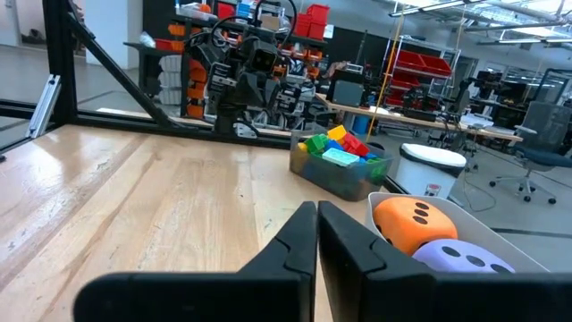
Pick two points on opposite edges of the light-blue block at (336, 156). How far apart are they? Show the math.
Actual span ≈ 6.4 cm
Opposite edges: (324, 152), (354, 162)
Apparent span = √((354 − 324)² + (162 − 152)²) = 32 px
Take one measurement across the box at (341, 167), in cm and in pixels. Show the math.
Actual span ≈ 19.8 cm
Opposite edges: (291, 151), (383, 180)
Apparent span = √((383 − 291)² + (180 − 151)²) = 96 px
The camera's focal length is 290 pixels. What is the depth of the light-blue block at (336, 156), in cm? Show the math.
Depth = focal length × actual span / apparent span = 290 × 6.4 / 32 = 58.0 cm
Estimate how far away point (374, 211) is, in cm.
38.7
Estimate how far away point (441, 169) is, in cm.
202.9
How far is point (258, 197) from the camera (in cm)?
49.9
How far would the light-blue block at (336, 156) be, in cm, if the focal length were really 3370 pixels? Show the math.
Depth = focal length × actual span / apparent span = 3370 × 6.4 / 32 = 674.0 cm
